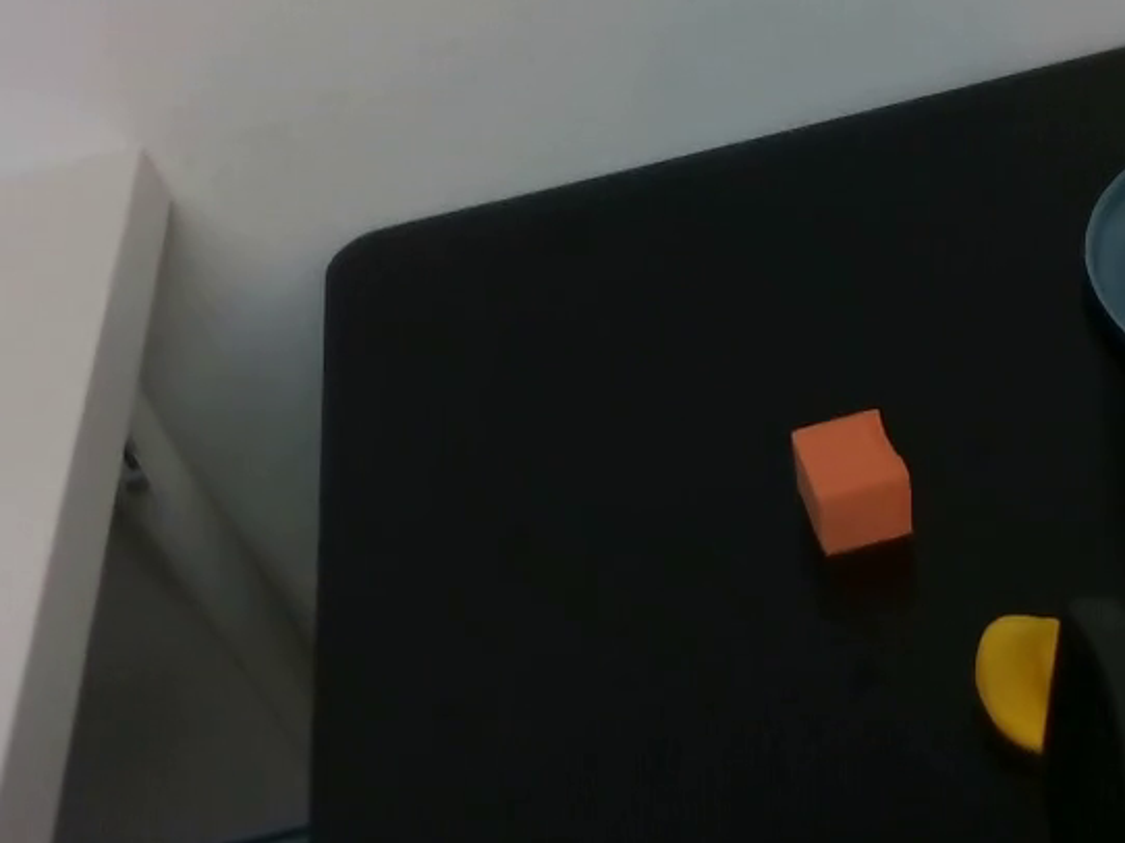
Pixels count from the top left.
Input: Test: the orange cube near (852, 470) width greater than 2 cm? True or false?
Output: true
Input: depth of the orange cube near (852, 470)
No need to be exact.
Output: approx. 51 cm
